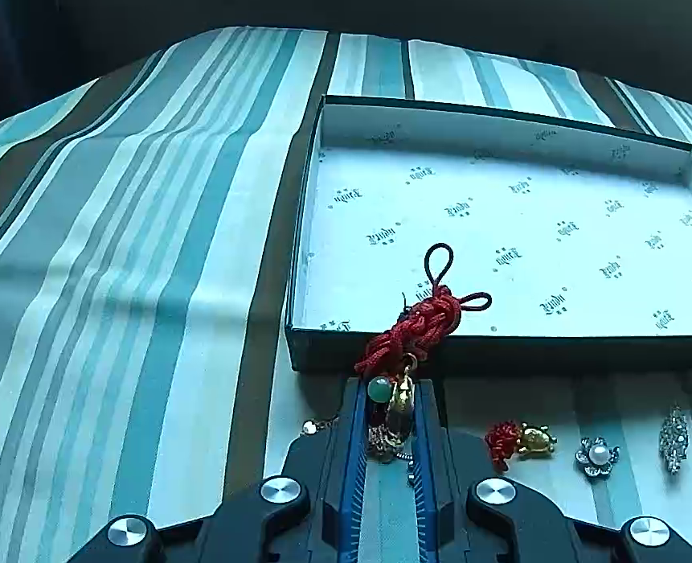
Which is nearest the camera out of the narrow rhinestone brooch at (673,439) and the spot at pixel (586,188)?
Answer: The narrow rhinestone brooch at (673,439) is closest.
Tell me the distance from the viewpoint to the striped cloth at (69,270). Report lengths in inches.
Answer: Around 10.7 in.
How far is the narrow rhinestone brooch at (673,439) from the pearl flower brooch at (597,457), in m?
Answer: About 0.050 m, straight-line.
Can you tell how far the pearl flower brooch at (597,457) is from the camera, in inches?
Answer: Depth: 7.9 in.
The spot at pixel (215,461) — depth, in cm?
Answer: The depth is 20.5 cm.
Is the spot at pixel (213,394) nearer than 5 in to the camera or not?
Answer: no
